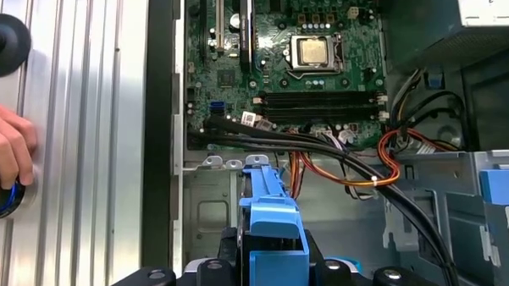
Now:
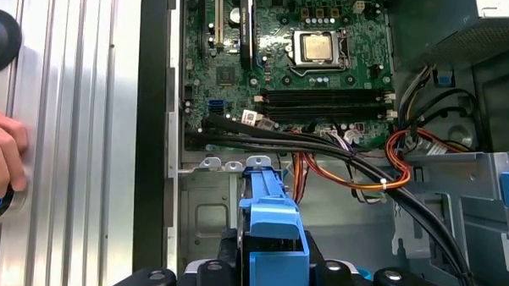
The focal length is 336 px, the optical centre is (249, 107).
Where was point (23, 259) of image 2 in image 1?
[33, 254]
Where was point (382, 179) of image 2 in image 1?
[373, 177]
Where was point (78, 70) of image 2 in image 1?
[85, 73]
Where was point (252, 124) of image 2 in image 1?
[251, 125]
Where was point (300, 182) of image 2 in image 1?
[296, 180]
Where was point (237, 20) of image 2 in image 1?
[237, 25]
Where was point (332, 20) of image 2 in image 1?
[327, 25]
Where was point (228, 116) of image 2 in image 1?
[228, 117]
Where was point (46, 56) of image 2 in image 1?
[54, 59]
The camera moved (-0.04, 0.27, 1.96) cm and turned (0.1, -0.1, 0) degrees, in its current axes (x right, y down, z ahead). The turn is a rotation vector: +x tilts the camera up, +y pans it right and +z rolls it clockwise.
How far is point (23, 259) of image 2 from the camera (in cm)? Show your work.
Same point in image 1: (33, 254)
Lens distortion: small
Corrected for the turn = (33, 254) rotated by (-0.1, 0.1, 0) degrees = (34, 255)
Parallax in x = 34 - 23 = 11 px
Pixels from centre = 34 - 249 = -215 px
Depth = (focal length * move right - pixels from centre * move ahead) / parallax = (336 * (-0.04) - (-215) * 1.96) / 11 = (-13.44 - (-421.4)) / 11 = 407.96 / 11 = 37.1 cm
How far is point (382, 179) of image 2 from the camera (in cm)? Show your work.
Same point in image 1: (373, 177)
Lens distortion: small
Corrected for the turn = (373, 177) rotated by (-0.1, 0.1, 0) degrees = (374, 178)
Parallax in x = 374 - 382 = -8 px, too small to triangulate
Estimated depth ≈ 29.2 cm
